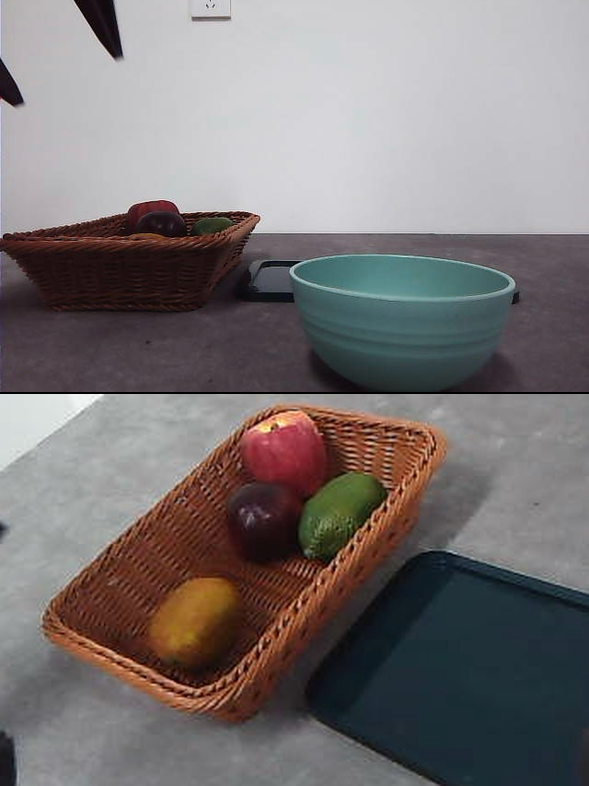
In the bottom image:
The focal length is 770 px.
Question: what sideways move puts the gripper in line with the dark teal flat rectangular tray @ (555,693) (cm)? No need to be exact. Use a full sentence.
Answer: The arm's lateral step to align the jaws with the dark teal flat rectangular tray @ (555,693) is 15 centimeters to the right.

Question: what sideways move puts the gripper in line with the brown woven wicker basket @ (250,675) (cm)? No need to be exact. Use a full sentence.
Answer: The arm's lateral step to align the jaws with the brown woven wicker basket @ (250,675) is 3 centimeters to the left.

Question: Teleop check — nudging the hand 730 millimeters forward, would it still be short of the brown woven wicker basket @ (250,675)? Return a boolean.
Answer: False

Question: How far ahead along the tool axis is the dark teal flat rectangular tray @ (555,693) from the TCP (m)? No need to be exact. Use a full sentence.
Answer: Depth-wise, along the approach, the dark teal flat rectangular tray @ (555,693) lies in front of the fingers by 0.30 meters.

